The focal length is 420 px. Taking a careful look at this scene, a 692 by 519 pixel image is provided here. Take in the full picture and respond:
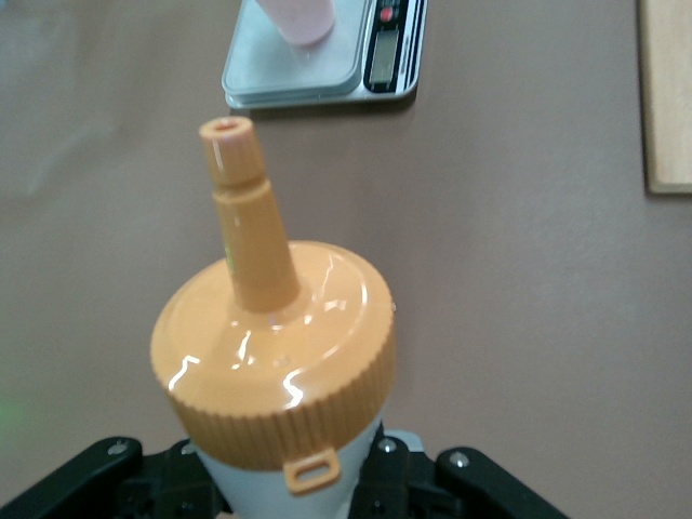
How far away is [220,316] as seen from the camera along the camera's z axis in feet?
0.272

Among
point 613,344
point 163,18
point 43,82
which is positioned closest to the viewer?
point 613,344

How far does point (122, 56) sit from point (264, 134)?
275 mm

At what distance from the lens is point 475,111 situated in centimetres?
37.1

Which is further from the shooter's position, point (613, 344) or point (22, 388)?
point (22, 388)

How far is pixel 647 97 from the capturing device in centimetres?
32.1

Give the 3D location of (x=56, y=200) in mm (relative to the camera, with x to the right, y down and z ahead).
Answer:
(-357, -74, 506)

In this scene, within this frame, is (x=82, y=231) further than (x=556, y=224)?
Yes

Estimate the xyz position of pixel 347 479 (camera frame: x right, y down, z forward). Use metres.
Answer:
(0.000, 0.047, 0.089)

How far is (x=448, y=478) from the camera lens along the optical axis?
0.342 feet

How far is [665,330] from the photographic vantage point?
281mm

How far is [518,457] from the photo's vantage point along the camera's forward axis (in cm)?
28.6

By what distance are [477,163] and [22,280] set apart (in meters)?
0.520

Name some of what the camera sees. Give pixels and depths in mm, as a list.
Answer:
- cap (276, 346): 77 mm

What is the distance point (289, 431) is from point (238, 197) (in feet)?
0.135

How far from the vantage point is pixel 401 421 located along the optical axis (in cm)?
31.6

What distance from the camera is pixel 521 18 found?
1.259ft

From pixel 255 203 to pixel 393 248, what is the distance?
0.960 feet
